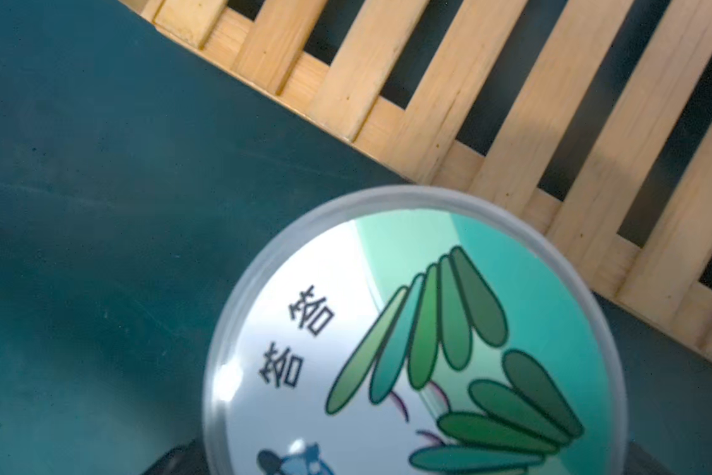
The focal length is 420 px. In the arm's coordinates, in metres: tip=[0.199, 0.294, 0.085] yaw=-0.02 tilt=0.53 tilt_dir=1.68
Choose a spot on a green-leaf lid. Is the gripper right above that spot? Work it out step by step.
Green-leaf lid: at (415, 375)
Going straight down, the gripper lands at: (401, 473)
Error right in the image ~ 0.004 m
Error up in the image ~ 0.024 m
Image right, in the arm's axes = (cos(yaw), sin(yaw)) = (cos(-0.02), sin(-0.02)) = (1.000, -0.020)
Image up, in the arm's axes = (-sin(yaw), cos(yaw)) = (0.020, 1.000)
Move = error right * image right + error up * image up = 0.004 * (1.000, -0.020) + 0.024 * (0.020, 1.000) = (0.004, 0.024) m
Goal = tip + move = (0.199, 0.294) + (0.004, 0.024) = (0.203, 0.318) m
Length of the move = sqrt(0.004**2 + 0.024**2) = 0.024 m
Lined up (within 0.02 m)? 0.024 >= 0.02, so no
